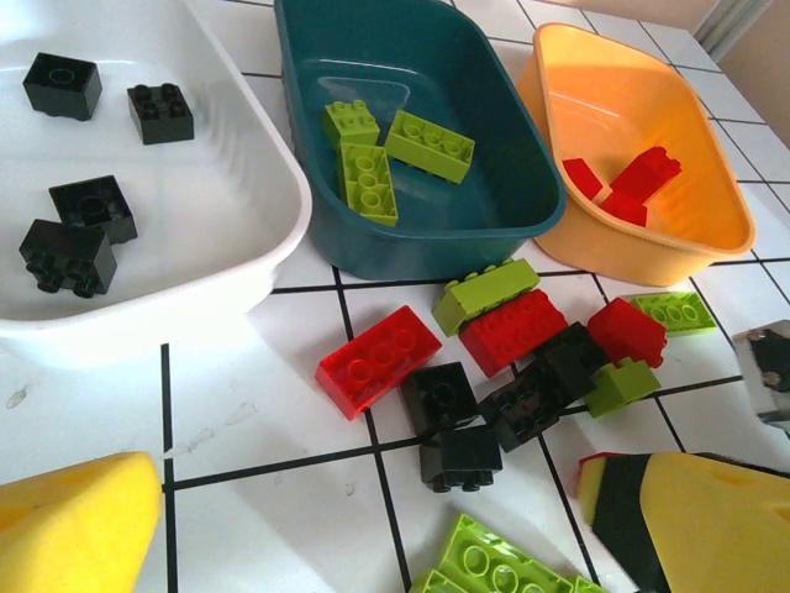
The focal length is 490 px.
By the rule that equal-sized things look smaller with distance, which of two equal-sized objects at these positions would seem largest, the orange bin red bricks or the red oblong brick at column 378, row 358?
the red oblong brick
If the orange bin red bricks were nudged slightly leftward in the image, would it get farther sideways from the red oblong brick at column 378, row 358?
no
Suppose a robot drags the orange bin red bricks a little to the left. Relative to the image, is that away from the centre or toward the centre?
toward the centre
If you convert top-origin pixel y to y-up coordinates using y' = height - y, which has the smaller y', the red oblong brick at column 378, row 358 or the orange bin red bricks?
the red oblong brick
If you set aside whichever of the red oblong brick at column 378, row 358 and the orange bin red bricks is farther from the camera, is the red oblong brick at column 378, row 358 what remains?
yes
